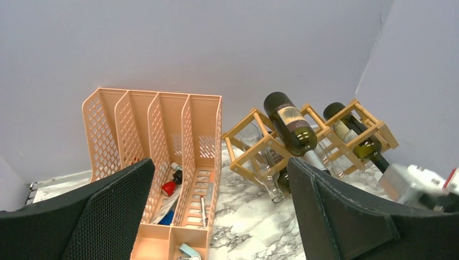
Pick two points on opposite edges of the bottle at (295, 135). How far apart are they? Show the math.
Physical size ≈ 6.9 cm
Endpoints: (284, 142), (311, 127)
Apparent size = √((311 - 284)² + (142 - 127)²) = 31 px
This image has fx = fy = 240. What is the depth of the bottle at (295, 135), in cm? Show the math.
Distance from the camera = focal length · physical size / apparent size = 240 · 6.9 / 31 = 53.4 cm
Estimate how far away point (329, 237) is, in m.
0.090
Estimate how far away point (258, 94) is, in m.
0.795
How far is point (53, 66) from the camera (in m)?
0.549
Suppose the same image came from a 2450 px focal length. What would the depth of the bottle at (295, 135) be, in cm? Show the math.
Distance from the camera = focal length · physical size / apparent size = 2450 · 6.9 / 31 = 545.3 cm
